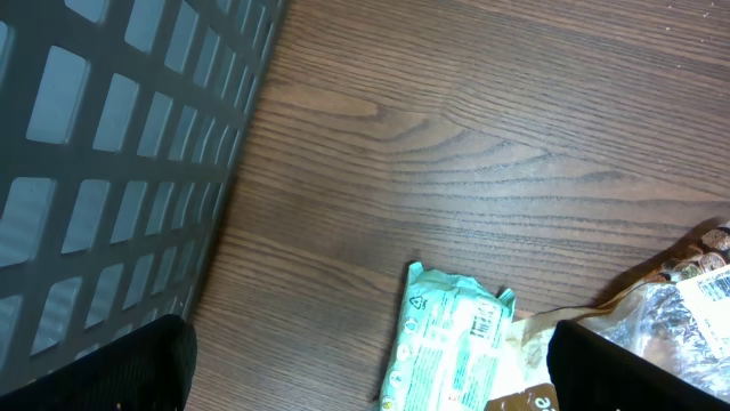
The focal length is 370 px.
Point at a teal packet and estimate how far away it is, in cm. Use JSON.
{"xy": [454, 320], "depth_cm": 25.7}
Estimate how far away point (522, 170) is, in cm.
27.5
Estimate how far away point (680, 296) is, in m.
0.237
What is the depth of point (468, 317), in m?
0.257
